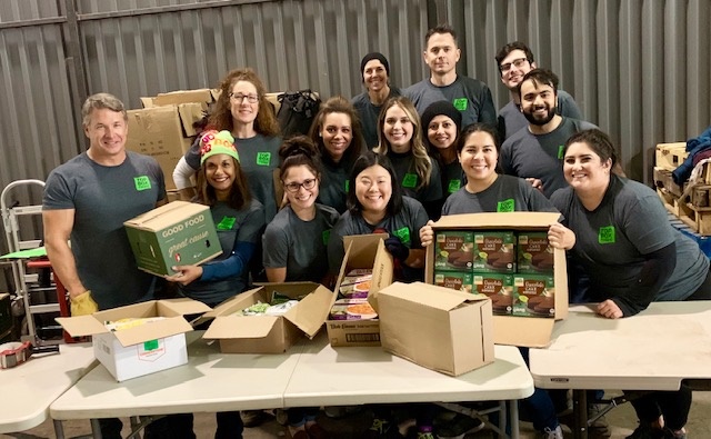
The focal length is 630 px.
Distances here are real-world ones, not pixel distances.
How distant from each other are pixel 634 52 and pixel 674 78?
1.01ft

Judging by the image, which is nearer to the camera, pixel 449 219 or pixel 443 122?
pixel 449 219

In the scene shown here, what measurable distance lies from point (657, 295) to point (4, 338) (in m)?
3.84

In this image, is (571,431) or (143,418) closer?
(143,418)

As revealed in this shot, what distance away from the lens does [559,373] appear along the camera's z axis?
197 cm

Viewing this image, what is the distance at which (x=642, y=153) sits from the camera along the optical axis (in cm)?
425

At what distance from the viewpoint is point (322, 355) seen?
7.23 ft

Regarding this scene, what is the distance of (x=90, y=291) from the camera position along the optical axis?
8.38 feet

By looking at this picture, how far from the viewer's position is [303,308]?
2.33m

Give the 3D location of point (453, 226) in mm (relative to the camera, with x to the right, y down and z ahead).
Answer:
(367, 25, 2346)

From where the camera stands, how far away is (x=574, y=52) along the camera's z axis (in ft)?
13.8

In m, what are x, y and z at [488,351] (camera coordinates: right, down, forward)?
(0.42, 0.42, 2.01)

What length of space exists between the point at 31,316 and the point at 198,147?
2.13 meters

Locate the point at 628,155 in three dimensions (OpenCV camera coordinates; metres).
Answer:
(1.85, -0.44, 4.26)

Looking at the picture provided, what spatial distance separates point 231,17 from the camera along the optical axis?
4426 mm

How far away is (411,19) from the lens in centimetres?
432

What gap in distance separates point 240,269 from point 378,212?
64cm

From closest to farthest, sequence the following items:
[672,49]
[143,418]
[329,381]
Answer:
1. [329,381]
2. [143,418]
3. [672,49]

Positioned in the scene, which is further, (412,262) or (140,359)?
(412,262)

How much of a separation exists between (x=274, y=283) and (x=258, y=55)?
2.35 meters

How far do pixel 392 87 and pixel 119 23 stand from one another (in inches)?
86.6

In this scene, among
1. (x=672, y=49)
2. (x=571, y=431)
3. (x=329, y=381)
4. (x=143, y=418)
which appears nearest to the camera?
(x=329, y=381)

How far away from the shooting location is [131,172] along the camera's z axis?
2.61 metres
